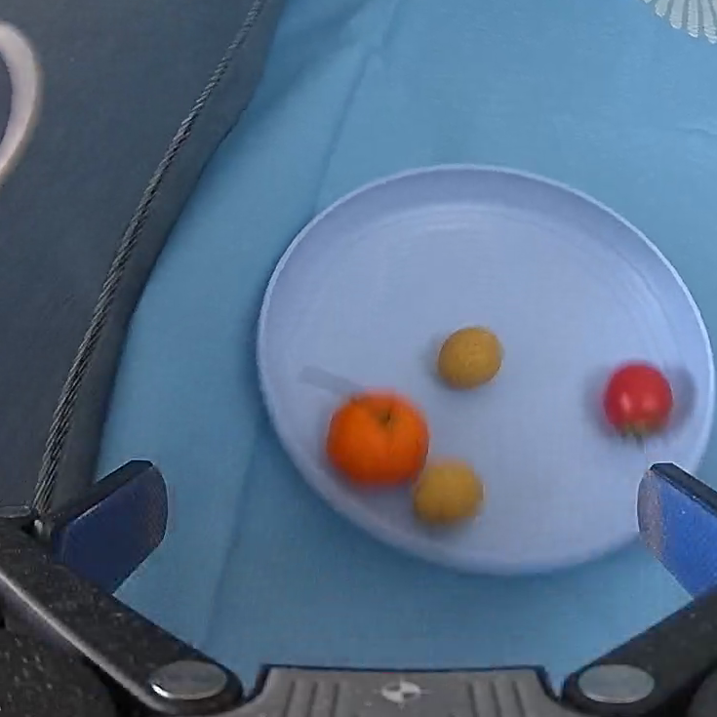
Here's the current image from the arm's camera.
- If the photo were mistakenly rotated 180 degrees and then flipped left-to-right, which side of centre would the speckled yellow fruit near column 473, row 352 be on, right or left?
= right
- Suppose the speckled yellow fruit near column 473, row 352 gets carried past the red tomato near column 635, row 401 to its far side. Would it go right or left across the image?
= right
